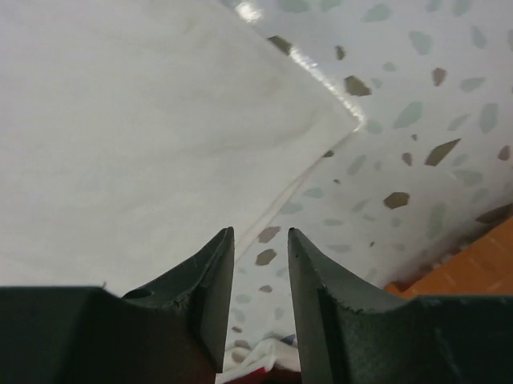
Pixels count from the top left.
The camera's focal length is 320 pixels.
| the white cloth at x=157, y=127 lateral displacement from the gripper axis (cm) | left by 7.1 |
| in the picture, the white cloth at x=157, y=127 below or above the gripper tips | above |
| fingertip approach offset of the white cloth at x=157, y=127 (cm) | 9.2 |
